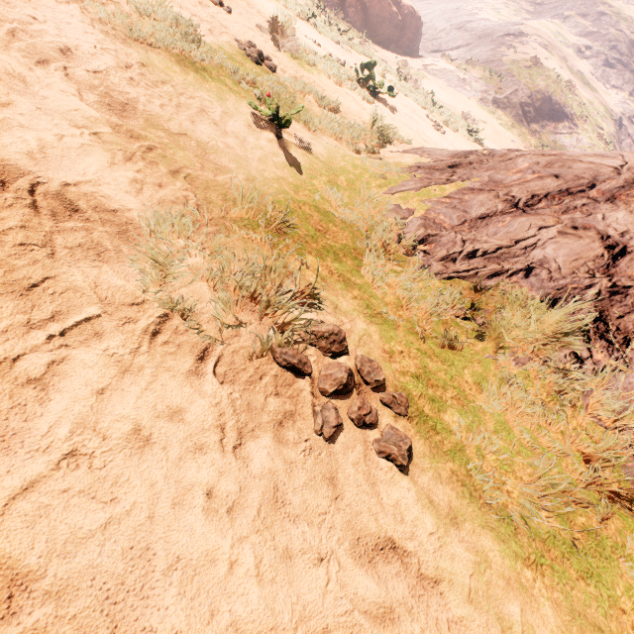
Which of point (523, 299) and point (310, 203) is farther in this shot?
point (310, 203)

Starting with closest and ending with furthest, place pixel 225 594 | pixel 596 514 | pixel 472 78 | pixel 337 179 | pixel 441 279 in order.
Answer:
pixel 225 594 → pixel 596 514 → pixel 441 279 → pixel 337 179 → pixel 472 78

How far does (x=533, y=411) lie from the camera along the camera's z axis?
1.94m

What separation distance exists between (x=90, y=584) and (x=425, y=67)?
33.2 m

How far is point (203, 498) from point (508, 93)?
36331 mm

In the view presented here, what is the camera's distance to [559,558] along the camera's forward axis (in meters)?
1.46

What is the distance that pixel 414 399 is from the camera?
1.75 metres

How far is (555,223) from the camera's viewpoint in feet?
8.77

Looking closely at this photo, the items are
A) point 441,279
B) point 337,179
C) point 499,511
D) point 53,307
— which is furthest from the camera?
point 337,179

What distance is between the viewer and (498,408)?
1.88 meters

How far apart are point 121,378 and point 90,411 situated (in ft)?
0.48

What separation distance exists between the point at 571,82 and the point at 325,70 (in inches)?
1473

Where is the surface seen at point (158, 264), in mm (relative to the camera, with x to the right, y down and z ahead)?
(-752, -246, 1499)

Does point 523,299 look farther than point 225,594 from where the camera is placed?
Yes

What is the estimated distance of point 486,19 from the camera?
42.2 m

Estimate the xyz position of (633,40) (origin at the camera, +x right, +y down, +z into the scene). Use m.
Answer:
(45.09, -39.44, 45.16)

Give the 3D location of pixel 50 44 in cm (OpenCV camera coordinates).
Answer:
(-187, -192, 222)

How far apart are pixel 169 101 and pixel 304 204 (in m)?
1.37

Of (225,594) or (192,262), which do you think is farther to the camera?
(192,262)

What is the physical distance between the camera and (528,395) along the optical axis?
2139mm

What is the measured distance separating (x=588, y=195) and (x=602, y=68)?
61.4 m

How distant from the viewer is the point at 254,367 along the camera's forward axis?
4.63 ft

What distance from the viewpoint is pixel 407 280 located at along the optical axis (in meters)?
2.36
